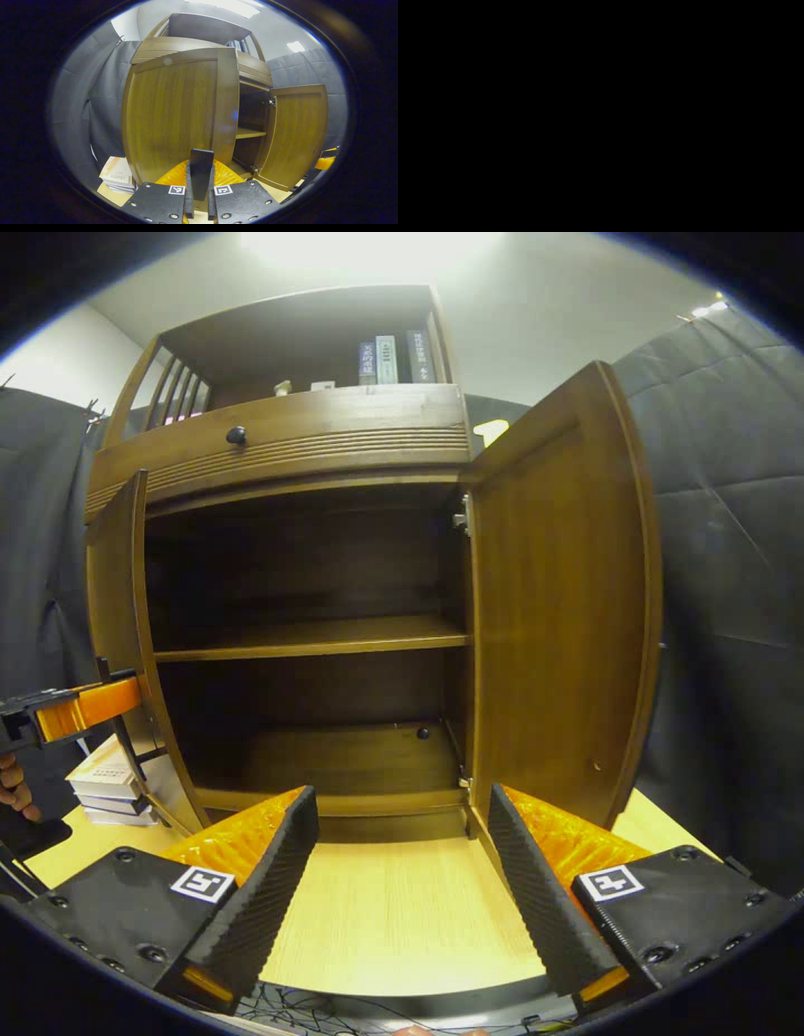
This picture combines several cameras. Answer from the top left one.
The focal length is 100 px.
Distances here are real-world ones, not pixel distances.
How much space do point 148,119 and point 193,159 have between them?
126 millimetres

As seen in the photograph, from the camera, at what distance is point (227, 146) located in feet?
0.457

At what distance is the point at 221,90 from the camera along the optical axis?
14.2 centimetres

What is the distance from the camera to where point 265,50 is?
104.8cm

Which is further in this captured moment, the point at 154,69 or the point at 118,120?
the point at 118,120

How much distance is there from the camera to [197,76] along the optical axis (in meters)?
0.152

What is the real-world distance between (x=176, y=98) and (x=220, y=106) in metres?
0.074

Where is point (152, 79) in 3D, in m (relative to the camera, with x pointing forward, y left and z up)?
(0.177, 0.092, 0.080)

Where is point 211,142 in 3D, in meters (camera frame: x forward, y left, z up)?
(0.146, -0.020, -0.051)

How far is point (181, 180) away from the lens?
0.080 meters

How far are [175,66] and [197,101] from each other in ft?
0.291

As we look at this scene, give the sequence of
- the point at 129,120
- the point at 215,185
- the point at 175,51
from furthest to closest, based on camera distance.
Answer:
the point at 175,51, the point at 129,120, the point at 215,185

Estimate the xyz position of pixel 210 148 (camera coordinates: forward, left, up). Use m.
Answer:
(0.146, -0.019, -0.062)

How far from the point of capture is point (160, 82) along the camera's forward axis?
17.1cm

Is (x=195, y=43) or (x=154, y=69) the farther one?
(x=195, y=43)

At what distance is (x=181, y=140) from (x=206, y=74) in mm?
129

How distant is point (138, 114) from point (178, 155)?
12.9cm

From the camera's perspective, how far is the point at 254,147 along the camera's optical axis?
439 mm

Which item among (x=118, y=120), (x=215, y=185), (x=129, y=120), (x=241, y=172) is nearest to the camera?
(x=215, y=185)

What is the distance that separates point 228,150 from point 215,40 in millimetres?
874

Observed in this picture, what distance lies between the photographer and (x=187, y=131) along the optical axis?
15.6cm

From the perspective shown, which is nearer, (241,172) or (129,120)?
(129,120)

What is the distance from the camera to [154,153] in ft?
0.575
